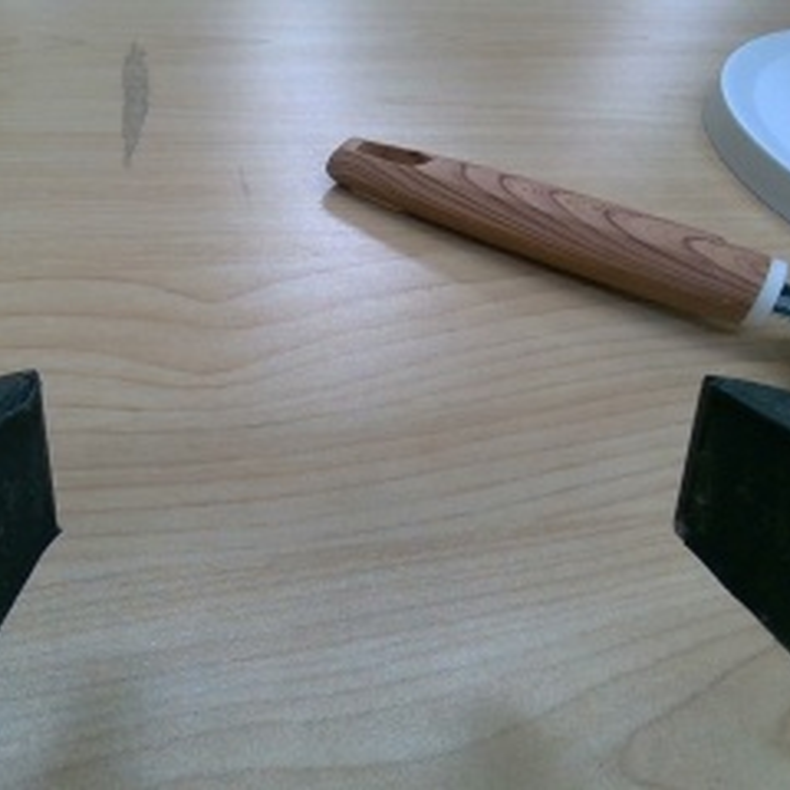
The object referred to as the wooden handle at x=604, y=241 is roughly 0.120 meters long.
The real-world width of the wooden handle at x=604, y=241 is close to 0.018 meters.
